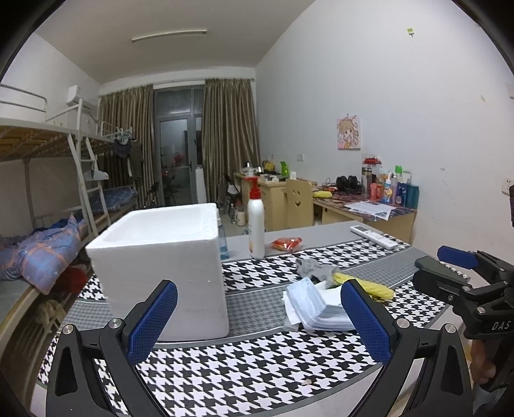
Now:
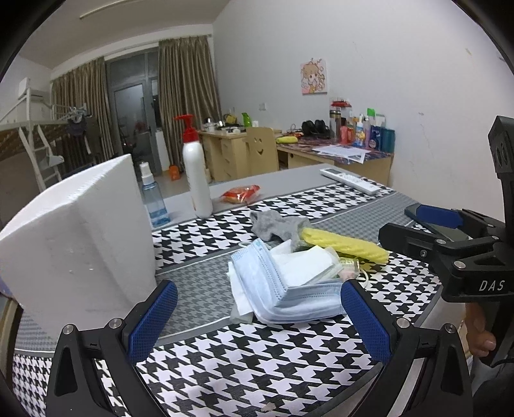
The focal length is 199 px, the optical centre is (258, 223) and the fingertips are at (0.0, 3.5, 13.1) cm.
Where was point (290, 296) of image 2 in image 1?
[327, 310]
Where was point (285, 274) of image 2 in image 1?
[324, 298]
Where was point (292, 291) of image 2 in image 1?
[329, 307]
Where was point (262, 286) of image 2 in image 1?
[309, 305]
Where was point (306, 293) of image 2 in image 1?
[337, 311]
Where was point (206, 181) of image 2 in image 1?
[263, 230]
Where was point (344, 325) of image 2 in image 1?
[358, 337]
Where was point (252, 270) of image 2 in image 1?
[302, 295]
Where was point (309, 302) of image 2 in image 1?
[338, 316]
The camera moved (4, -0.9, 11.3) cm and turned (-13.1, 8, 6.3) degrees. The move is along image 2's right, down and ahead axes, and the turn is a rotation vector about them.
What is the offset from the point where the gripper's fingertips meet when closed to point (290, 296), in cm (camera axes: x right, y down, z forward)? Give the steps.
Same point in image 1: (327, 310)
Lens distortion: too large to triangulate
Estimated depth ≈ 15.2 cm
Right of the camera ≈ 2.6 cm
Down from the camera ≈ 5.9 cm
Offset = (right, down, depth) - fingertips = (2.6, 5.9, 15.2) - (0.0, 3.5, 13.1) = (2.6, 2.4, 2.1) cm
If I closed now, would that point be between the fingertips? no
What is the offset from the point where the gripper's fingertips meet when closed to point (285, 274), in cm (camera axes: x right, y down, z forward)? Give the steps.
Same point in image 1: (324, 298)
Lens distortion: too large to triangulate
Estimated depth ≈ 19.8 cm
Right of the camera ≈ 2.7 cm
Down from the camera ≈ 5.3 cm
Offset = (right, down, depth) - fingertips = (2.7, 5.3, 19.8) - (0.0, 3.5, 13.1) = (2.7, 1.8, 6.7) cm
If I closed now, would that point be between the fingertips? no
